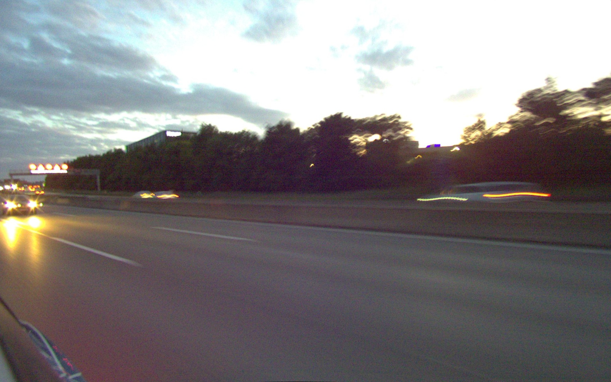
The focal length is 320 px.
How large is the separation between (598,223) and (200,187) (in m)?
71.2

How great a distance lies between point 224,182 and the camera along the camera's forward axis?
62.0m

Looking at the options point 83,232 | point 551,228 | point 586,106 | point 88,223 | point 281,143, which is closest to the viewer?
point 551,228

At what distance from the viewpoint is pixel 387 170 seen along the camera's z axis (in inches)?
1737

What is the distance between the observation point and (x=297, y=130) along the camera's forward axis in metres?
55.5

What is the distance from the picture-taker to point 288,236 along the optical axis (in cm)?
1056

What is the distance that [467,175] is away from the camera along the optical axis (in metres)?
35.8

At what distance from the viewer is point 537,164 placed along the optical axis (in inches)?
1138

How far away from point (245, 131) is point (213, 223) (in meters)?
49.2

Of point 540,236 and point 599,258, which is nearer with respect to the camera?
point 599,258

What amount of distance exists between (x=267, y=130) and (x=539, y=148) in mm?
36377

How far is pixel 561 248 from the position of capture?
7.56 m

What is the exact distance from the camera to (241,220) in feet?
53.2

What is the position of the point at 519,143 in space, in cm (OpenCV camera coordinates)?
(2054, -420, 2978)

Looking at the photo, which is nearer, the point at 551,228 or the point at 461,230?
the point at 551,228

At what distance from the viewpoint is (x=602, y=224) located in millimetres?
7704

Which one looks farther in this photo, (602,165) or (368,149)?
(368,149)

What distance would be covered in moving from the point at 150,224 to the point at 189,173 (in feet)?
201

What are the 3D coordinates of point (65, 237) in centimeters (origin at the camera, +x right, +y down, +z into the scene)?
(-832, 165, 1124)

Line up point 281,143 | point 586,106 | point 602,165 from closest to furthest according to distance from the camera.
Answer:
point 602,165 → point 586,106 → point 281,143

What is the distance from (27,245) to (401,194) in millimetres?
31406

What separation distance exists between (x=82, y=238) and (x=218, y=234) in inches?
179

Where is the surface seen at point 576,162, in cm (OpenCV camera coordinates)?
(2332, -222, 2687)
